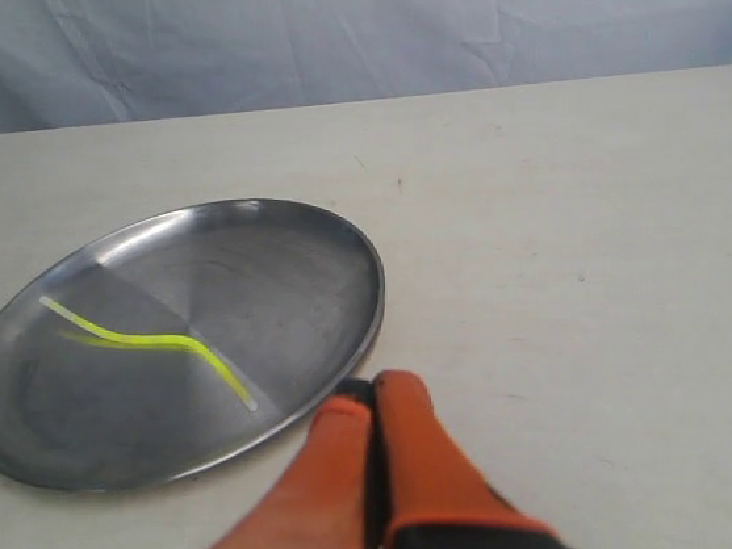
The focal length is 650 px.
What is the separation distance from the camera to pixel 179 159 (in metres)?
0.64

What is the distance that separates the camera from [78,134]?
74.0 centimetres

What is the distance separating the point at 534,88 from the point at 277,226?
1.064 feet

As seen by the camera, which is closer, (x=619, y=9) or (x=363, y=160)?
(x=363, y=160)

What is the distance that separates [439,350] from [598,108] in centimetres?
34.1

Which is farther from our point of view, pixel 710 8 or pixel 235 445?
pixel 710 8

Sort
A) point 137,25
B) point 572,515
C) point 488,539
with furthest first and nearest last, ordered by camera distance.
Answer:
point 137,25, point 572,515, point 488,539

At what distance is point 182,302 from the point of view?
0.45 meters

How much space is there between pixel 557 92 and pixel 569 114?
0.179ft

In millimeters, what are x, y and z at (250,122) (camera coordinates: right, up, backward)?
(-124, 163, -693)

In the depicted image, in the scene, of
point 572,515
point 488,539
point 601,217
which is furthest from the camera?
point 601,217

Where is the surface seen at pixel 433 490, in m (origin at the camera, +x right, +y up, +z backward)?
(0.008, -0.026, -0.079)

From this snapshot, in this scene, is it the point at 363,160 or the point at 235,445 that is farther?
the point at 363,160

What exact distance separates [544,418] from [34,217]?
484mm

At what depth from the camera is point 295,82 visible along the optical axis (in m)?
0.83

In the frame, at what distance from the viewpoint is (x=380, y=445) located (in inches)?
3.75

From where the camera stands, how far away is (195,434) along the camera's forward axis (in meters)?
0.35

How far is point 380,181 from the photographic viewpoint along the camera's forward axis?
0.55m

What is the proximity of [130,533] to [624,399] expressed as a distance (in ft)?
0.82

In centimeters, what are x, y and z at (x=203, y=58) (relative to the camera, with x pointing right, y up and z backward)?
(-20.9, 27.8, -82.9)

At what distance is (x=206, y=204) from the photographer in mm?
522

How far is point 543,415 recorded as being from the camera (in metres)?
0.33

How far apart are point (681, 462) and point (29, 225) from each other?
1.766 feet
